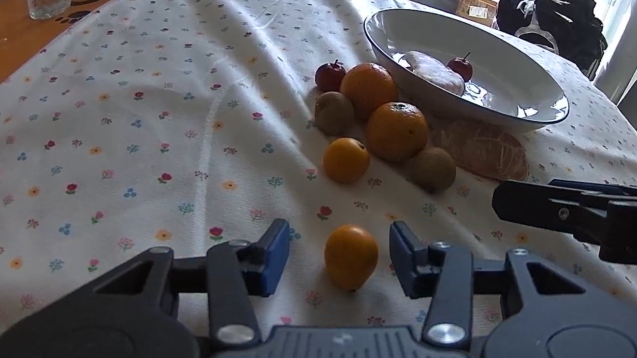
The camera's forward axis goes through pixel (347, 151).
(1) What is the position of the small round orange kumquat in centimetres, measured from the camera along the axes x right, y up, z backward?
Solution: (0.4, -4.7, -14.2)
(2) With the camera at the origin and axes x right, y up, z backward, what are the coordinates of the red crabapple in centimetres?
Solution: (-0.8, 5.1, -26.7)
